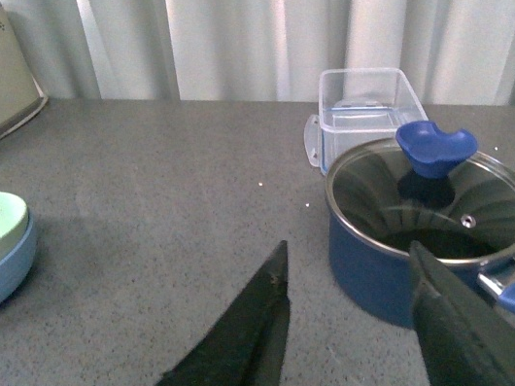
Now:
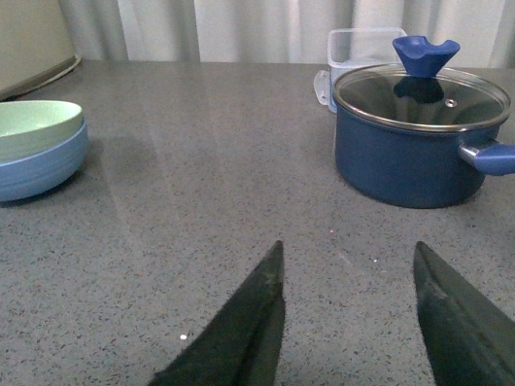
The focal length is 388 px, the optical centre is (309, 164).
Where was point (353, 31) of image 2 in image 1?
[346, 71]
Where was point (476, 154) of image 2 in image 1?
[500, 291]
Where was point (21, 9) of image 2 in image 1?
out of view
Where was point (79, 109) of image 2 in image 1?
[23, 208]
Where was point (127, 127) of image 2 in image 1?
[92, 202]
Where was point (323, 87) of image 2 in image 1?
[314, 141]
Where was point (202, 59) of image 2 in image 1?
[182, 97]
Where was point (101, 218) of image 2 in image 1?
[48, 356]
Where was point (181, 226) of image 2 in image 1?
[144, 367]
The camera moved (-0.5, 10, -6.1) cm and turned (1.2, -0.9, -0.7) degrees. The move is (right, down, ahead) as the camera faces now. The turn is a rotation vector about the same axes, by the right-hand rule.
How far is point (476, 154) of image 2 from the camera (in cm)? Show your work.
In image 1: (500, 291)
Lens distortion: small
With the camera's turn undone = (500, 291) rotated by (-1.2, 0.9, 0.7) degrees = (507, 304)
Shift in y = 304 − 154 = 150 px
Pixels from centre = 304 − 164 = 140 px
Depth = (focal length × move down − pixels from centre × move ahead) ÷ shift = (388 × 10 − 140 × (-6.1)) ÷ 150 = (3880 − (-854)) ÷ 150 = 4734 ÷ 150 = 31.6 cm
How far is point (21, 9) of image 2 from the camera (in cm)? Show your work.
In image 1: out of view, so can't triangulate
Estimated depth ≈ 61.8 cm
